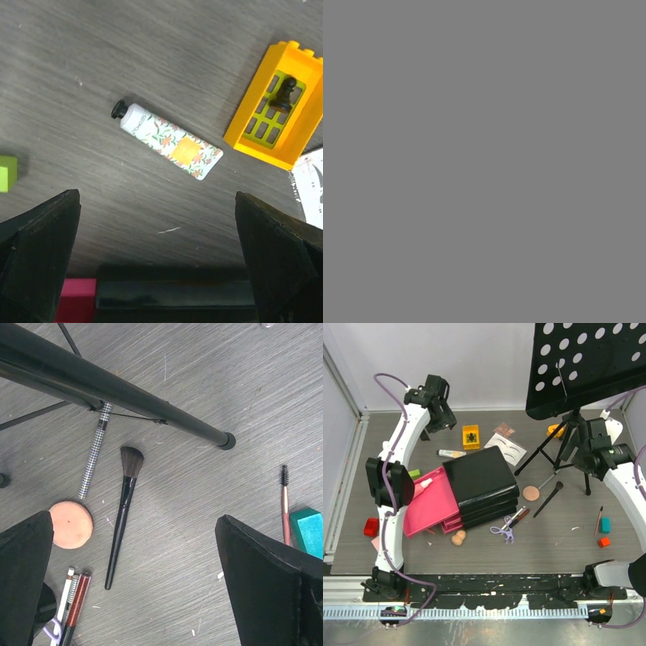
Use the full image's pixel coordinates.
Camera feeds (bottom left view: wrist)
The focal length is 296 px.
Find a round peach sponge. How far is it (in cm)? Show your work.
Location: (71, 523)
Edge pixels: (68, 500), (76, 549)
Size in pixels = sqrt((76 - 68)**2 + (549 - 500)**2) = 50 px
Actual size ~ 5.9 cm
Distance = focal length * actual size / size in pixels = 296 * 5.9 / 50 = 34.9 cm
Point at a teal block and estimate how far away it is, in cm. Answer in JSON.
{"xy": [312, 531], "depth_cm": 30.0}
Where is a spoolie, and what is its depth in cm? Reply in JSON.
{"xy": [285, 503], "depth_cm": 32.1}
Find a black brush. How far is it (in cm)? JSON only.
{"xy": [121, 513], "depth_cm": 34.1}
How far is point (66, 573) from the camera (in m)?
0.373
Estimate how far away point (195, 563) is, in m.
0.348
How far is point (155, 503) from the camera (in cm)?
34.5
